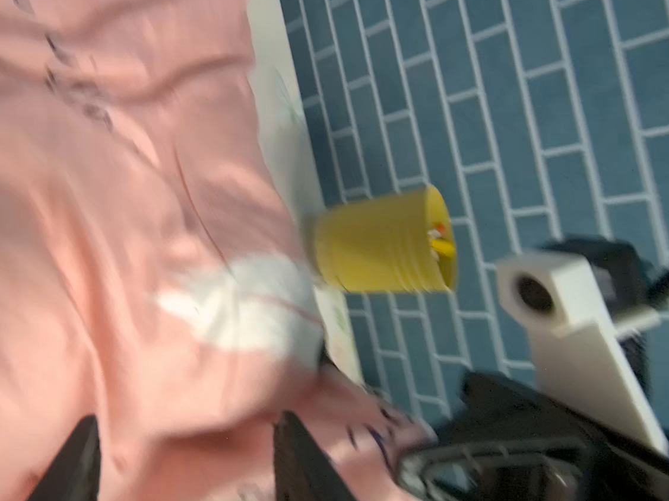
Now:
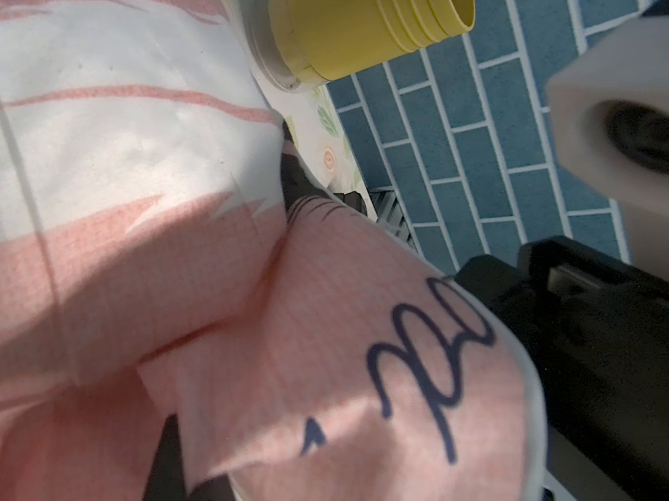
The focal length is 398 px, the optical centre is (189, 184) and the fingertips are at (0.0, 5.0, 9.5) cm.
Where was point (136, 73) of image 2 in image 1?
[275, 291]
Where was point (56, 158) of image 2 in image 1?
[248, 322]
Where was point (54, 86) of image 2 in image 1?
[251, 291]
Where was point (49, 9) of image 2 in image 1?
[248, 256]
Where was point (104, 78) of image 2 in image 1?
[265, 291]
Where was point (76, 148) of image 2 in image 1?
[254, 320]
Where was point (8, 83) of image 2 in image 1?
[239, 288]
